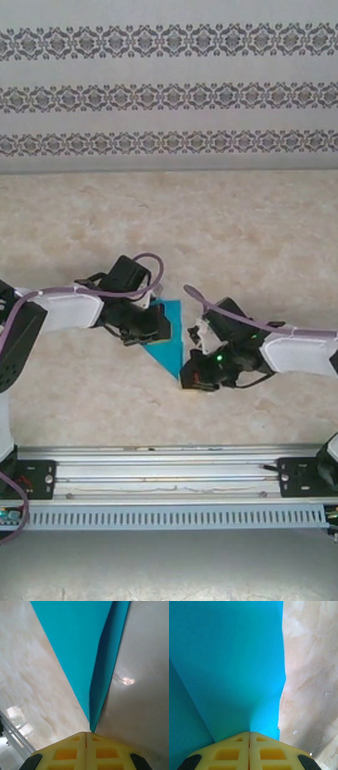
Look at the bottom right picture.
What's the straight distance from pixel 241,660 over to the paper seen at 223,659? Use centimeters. 0.9 cm
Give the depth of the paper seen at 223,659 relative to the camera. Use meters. 0.064 m
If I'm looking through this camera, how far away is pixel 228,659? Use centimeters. 6.5 cm
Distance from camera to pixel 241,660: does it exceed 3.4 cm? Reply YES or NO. YES
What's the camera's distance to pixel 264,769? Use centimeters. 5.8 cm
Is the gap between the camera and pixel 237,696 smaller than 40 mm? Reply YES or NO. NO
